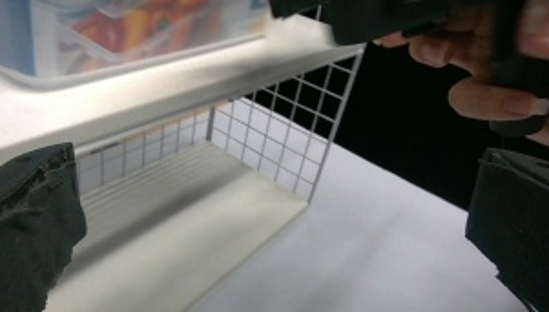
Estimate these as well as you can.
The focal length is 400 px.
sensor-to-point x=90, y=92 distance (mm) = 160
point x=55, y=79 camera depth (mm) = 152
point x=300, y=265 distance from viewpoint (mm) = 380
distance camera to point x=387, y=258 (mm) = 418
